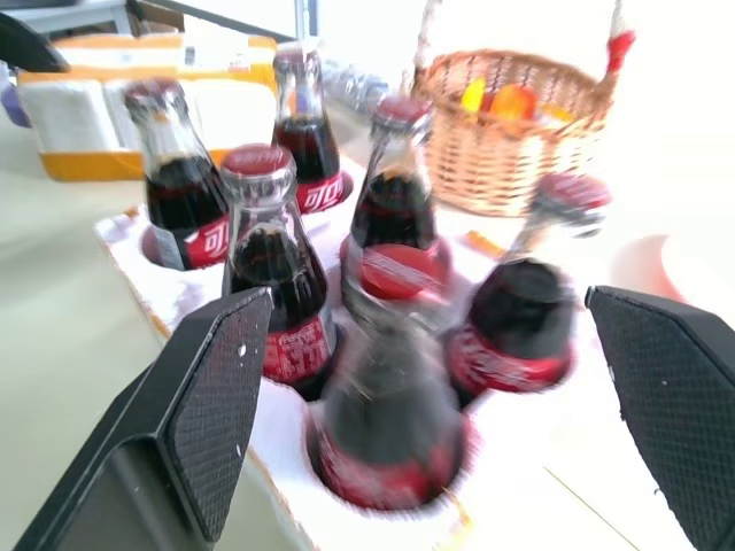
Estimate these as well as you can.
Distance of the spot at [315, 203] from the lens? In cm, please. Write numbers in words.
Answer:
Twenty-nine centimetres
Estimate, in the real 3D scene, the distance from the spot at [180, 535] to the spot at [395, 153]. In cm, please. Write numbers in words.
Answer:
Eighteen centimetres
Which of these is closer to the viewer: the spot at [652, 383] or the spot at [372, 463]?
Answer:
The spot at [652, 383]
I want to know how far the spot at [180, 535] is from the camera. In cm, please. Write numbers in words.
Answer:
Seven centimetres
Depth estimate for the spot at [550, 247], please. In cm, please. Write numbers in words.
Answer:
Seventeen centimetres
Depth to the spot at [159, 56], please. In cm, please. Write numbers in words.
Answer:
Forty-eight centimetres
